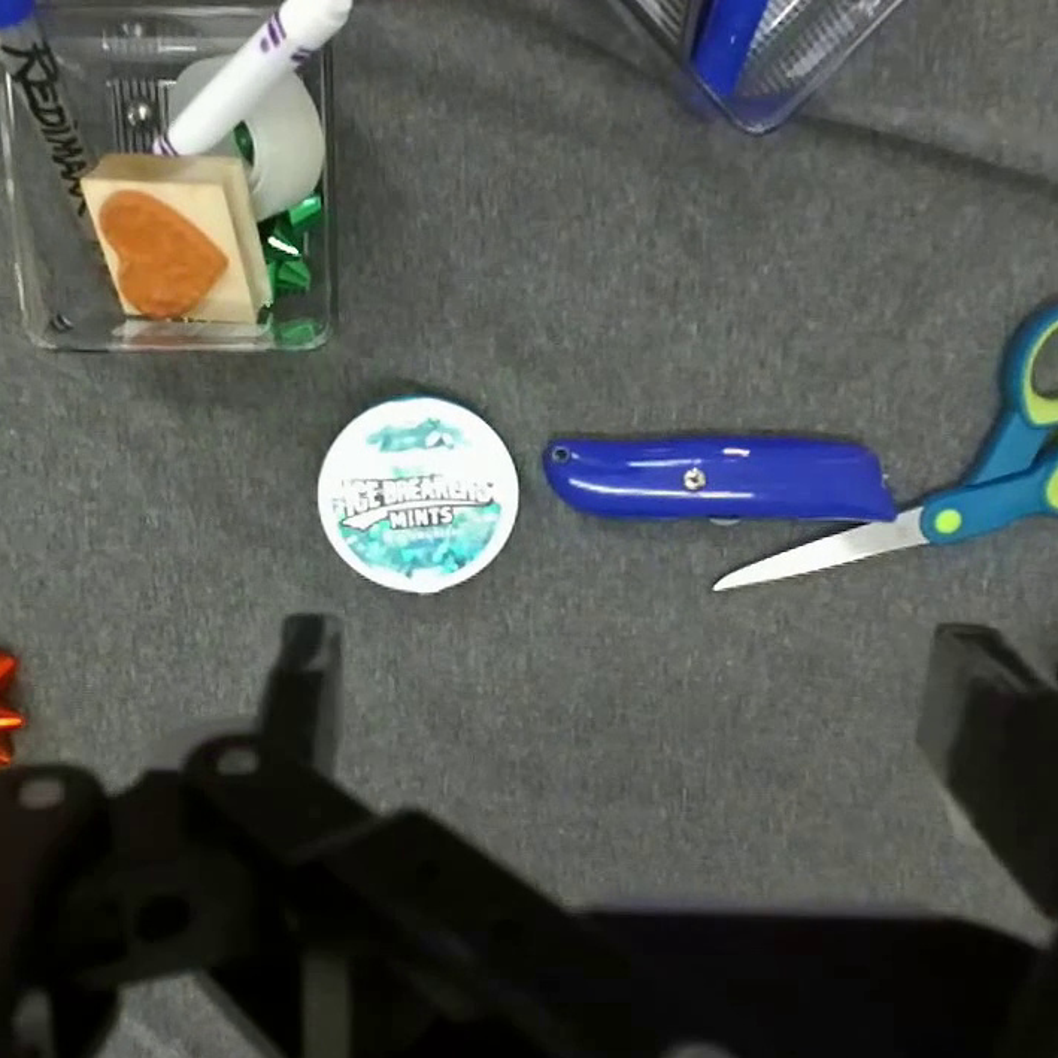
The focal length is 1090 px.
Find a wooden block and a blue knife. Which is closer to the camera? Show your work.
Wooden block: at (197, 184), depth ≈ 34.1 cm
Blue knife: at (715, 475), depth ≈ 43.1 cm
Depths: 34.1 < 43.1
Closer: wooden block
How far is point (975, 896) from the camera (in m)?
0.505
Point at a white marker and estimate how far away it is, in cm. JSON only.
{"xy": [270, 42], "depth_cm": 31.1}
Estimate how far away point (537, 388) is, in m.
0.432
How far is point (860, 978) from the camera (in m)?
0.089
